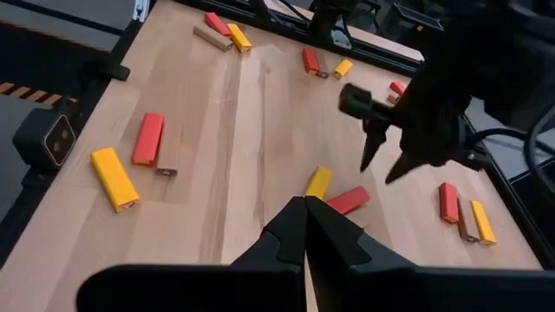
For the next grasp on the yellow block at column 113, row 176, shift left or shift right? left
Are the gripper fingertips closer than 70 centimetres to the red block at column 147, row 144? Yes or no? yes
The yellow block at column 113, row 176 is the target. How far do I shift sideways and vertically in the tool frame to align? 18.9 centimetres to the left, 6.8 centimetres down
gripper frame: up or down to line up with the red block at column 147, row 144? down
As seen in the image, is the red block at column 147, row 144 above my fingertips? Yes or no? yes
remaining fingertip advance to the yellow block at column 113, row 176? around 17.6 centimetres
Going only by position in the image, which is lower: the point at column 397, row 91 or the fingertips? the fingertips
